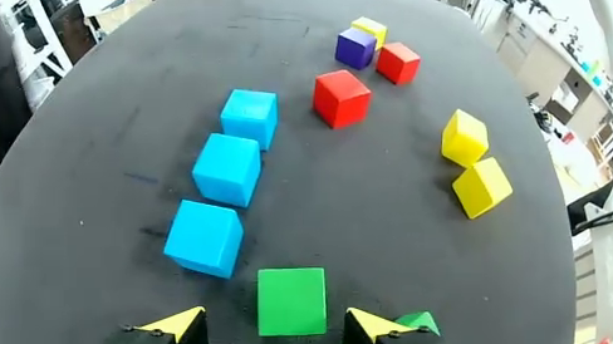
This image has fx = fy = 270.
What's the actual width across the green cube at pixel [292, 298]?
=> about 29 mm
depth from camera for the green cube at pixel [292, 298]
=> about 113 mm
